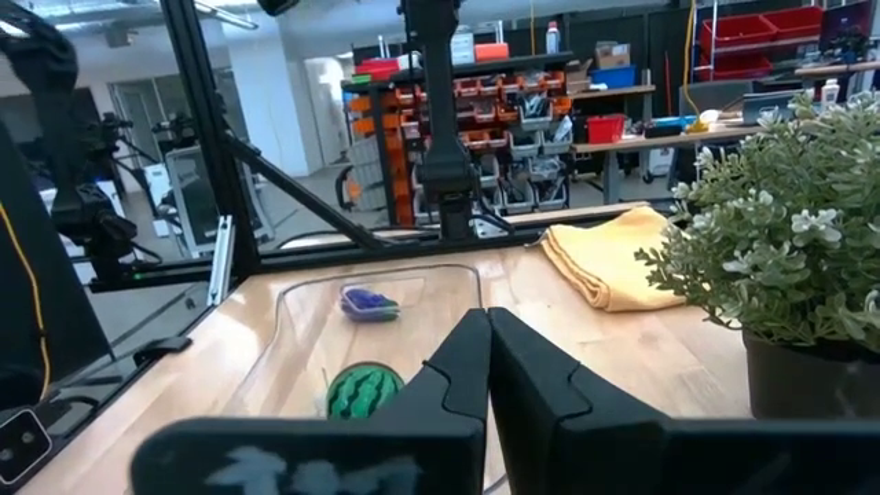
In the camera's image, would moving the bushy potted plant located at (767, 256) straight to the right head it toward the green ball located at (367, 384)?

No.

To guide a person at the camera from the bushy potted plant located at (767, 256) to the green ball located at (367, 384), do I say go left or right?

Left.

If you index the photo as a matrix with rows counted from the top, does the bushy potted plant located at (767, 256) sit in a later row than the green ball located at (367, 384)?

No.

